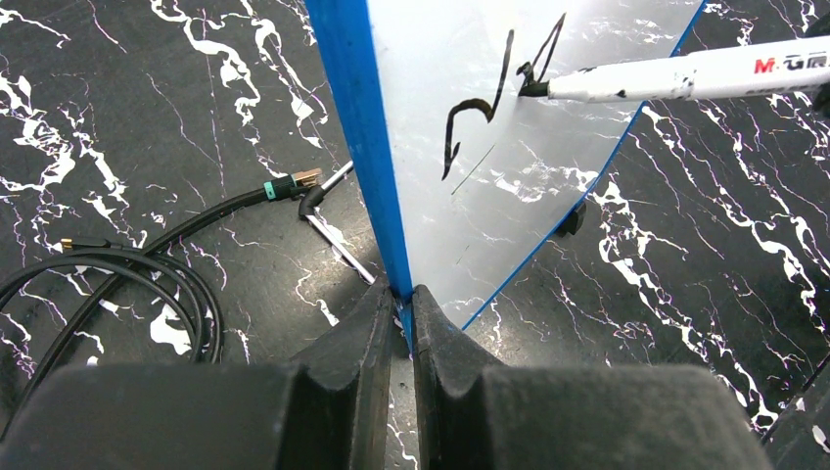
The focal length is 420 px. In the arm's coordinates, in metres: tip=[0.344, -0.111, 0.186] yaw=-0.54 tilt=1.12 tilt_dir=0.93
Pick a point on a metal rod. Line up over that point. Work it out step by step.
Metal rod: pixel (312, 217)
Spot straight below the gripper: (400, 289)
Offset right in the picture ≈ -0.035 m
Offset up in the picture ≈ 0.071 m
Picture right, in the arm's axes = (cos(yaw), sin(yaw)) = (cos(-0.54), sin(-0.54)) = (0.858, -0.514)
Picture up, in the arm's axes = (-sin(yaw), cos(yaw)) = (0.514, 0.858)
Move = offset right × picture right + offset up × picture up = -0.035 × (0.858, -0.514) + 0.071 × (0.514, 0.858) = (0.006, 0.079) m
Goal = tip + move = (0.344, -0.111) + (0.006, 0.079) = (0.350, -0.032) m
Length of the move = √(0.006² + 0.079²) = 0.079 m
Lined up to begin with (within 0.02 m)? 0.079 ≥ 0.02, so no
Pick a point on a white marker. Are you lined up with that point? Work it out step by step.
White marker: pixel (776, 68)
Spot straight below the gripper: (400, 289)
Offset right in the picture ≈ 0.057 m
Offset up in the picture ≈ 0.035 m
Picture right, in the arm's axes = (cos(yaw), sin(yaw)) = (cos(-0.54), sin(-0.54)) = (0.858, -0.514)
Picture up, in the arm's axes = (-sin(yaw), cos(yaw)) = (0.514, 0.858)
Move = offset right × picture right + offset up × picture up = 0.057 × (0.858, -0.514) + 0.035 × (0.514, 0.858) = (0.067, 0.001) m
Goal = tip + move = (0.344, -0.111) + (0.067, 0.001) = (0.411, -0.110) m
Length of the move = √(0.067² + 0.001²) = 0.067 m
Lined up (within 0.02 m)? 0.067 ≥ 0.02, so no
